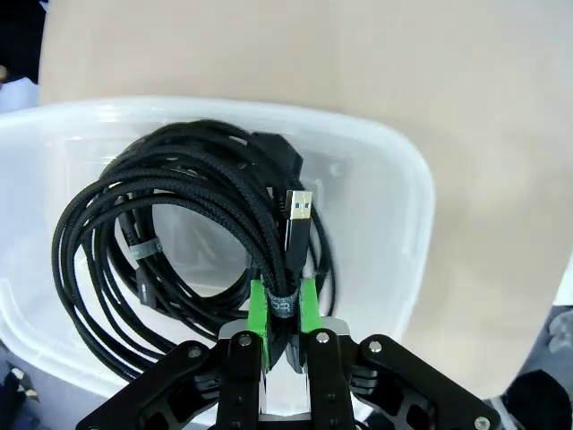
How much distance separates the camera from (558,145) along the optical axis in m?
0.236

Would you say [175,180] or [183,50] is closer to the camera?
[175,180]

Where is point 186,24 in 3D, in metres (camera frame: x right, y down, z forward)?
(-0.083, -0.163, 0.228)

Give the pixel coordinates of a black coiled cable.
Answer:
[193,183]

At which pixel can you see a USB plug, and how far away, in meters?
(299, 210), 0.131 meters

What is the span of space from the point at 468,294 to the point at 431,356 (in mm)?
83

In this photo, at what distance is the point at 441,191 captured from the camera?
0.260 meters

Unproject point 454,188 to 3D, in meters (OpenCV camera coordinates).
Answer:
(0.147, -0.028, 0.258)

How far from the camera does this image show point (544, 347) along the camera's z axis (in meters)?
1.215

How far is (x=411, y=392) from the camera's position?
0.084m

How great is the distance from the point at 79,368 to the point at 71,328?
0.056 meters

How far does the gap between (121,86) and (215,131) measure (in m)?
0.160

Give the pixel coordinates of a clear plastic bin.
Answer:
(397, 215)

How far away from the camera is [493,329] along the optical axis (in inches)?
11.93

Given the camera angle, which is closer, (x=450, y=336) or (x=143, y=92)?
(x=143, y=92)

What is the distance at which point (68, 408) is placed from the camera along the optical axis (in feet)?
5.840

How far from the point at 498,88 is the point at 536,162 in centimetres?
8.4

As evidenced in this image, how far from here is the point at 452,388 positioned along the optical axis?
7.8 cm

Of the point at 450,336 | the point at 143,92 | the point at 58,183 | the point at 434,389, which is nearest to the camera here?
the point at 434,389

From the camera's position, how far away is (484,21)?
209 mm
